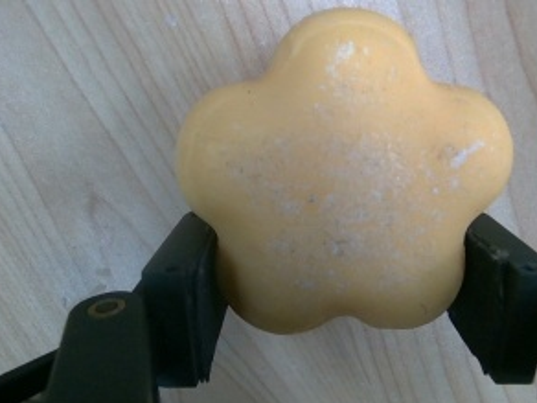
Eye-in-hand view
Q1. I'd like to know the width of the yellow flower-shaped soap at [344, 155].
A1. around 5.9 centimetres

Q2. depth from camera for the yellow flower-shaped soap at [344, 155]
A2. around 6.8 centimetres

